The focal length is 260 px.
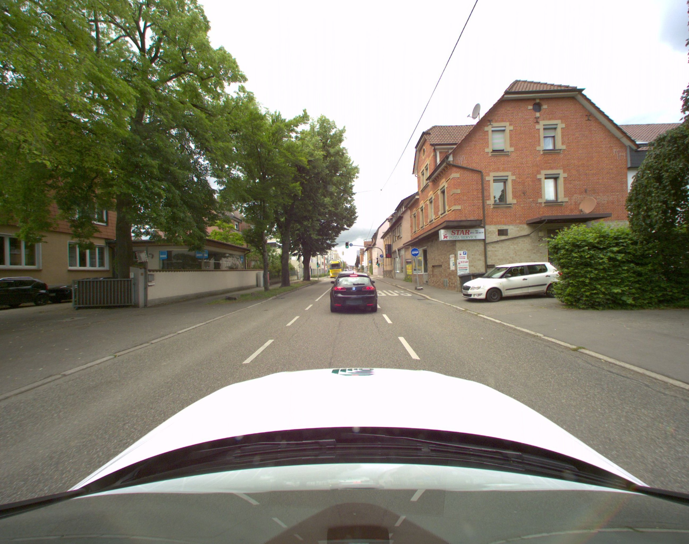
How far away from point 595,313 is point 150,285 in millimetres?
17319

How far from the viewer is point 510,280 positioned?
34.5 ft

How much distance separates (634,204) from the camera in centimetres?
691

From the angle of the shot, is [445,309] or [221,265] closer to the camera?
[445,309]

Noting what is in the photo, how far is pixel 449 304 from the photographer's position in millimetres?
10842

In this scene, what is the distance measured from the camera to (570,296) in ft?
26.9

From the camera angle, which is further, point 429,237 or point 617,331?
point 429,237

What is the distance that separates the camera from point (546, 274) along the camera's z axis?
10.5 meters

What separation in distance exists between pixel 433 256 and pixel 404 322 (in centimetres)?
1256

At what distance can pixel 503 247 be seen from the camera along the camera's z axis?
14869 mm

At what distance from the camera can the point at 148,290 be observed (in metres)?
12.4

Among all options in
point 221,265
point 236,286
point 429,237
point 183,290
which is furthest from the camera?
point 221,265

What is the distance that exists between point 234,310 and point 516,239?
15591 millimetres

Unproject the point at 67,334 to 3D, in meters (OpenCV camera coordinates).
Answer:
(-7.79, 1.74, 7.13)

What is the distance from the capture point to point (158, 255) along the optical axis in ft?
68.4

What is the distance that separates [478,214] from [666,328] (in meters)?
10.6

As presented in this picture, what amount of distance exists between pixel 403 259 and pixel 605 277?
22353 millimetres

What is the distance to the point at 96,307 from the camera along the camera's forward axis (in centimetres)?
1168

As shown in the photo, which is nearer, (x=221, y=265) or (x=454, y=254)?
(x=454, y=254)

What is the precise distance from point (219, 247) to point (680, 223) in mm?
27126

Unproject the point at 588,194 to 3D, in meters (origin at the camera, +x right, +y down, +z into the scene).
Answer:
(13.85, -4.35, 14.90)

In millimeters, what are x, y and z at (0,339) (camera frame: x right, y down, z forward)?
(-8939, 1742, 6601)

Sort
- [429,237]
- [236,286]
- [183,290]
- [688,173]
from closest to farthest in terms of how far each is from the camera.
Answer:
[688,173] → [183,290] → [429,237] → [236,286]
